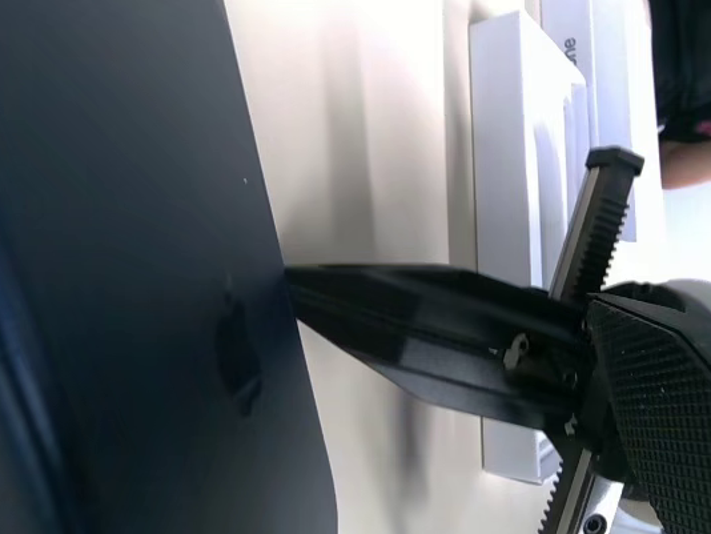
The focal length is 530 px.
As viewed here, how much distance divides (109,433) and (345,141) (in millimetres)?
97

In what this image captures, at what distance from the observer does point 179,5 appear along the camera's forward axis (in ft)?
0.290

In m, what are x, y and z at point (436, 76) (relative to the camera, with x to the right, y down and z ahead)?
(0.028, -0.066, 0.180)

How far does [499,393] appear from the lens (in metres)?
0.125

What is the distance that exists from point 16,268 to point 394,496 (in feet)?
0.432

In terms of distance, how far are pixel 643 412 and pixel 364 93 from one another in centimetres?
10.7

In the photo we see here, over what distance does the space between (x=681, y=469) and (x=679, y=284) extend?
0.272 ft

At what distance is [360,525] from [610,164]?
127mm

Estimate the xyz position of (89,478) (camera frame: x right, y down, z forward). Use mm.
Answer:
(-31, 25, 61)

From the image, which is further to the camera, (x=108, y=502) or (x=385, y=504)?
(x=385, y=504)

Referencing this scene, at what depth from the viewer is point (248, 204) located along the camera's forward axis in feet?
0.326

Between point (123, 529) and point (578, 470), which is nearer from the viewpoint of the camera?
point (123, 529)

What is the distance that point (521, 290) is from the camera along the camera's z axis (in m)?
0.126

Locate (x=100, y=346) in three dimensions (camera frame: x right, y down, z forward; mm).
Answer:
(-33, 10, 68)

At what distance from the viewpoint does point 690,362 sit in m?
0.070

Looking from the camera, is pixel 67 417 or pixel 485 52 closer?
pixel 67 417

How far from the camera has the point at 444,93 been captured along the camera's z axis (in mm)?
184

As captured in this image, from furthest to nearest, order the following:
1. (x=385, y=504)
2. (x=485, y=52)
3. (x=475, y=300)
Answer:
(x=485, y=52) → (x=385, y=504) → (x=475, y=300)

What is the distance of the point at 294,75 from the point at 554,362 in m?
0.094

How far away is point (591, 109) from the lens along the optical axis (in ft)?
0.963

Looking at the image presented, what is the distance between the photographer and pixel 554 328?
0.126 metres

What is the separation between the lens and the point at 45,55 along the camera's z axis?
0.067 meters

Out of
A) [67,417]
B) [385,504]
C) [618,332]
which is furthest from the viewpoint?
[385,504]
